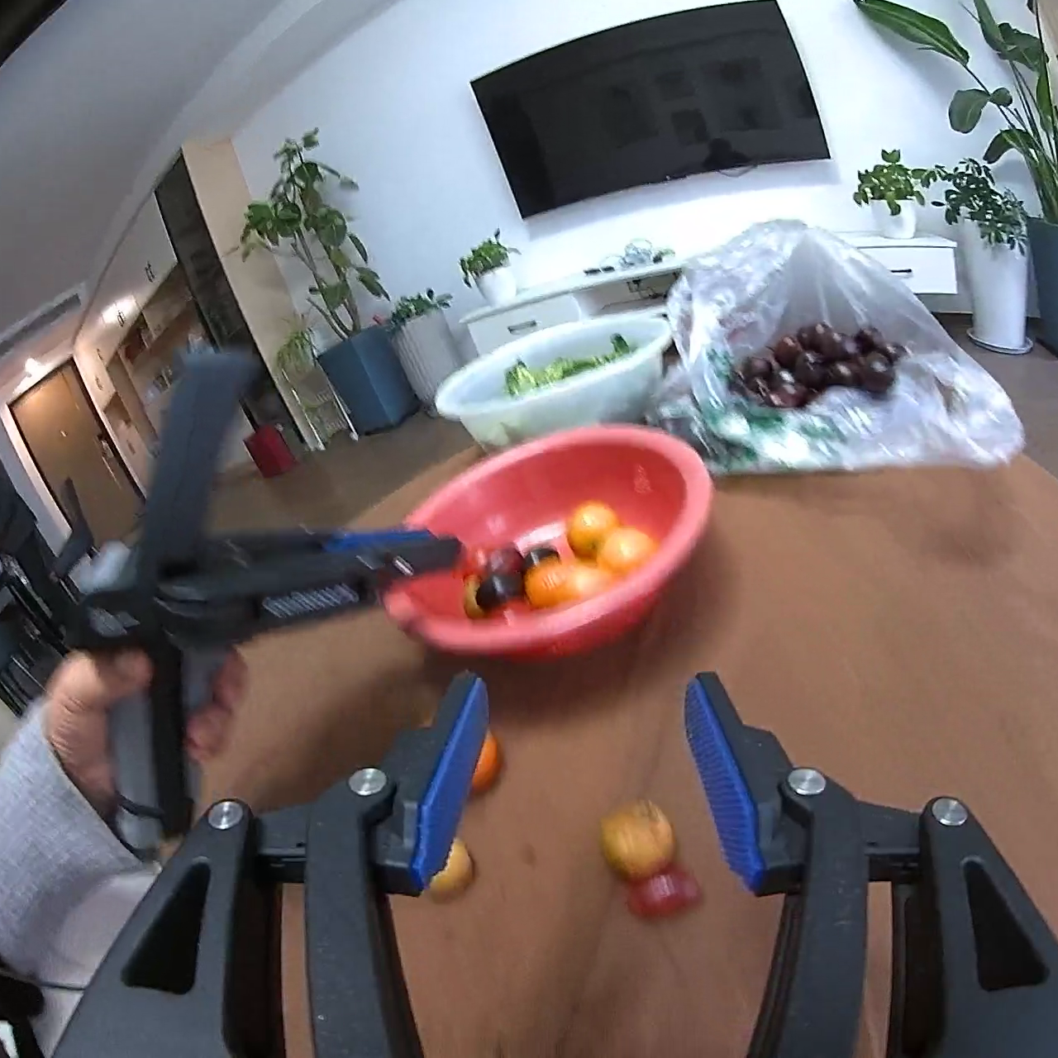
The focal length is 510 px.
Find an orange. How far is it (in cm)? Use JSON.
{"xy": [593, 522], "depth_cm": 30.6}
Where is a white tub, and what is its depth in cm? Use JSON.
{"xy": [617, 392], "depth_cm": 39.2}
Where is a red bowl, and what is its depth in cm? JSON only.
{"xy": [521, 496], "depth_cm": 36.0}
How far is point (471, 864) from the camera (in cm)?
18.6
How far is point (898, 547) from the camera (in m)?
0.25
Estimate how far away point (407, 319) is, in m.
2.05
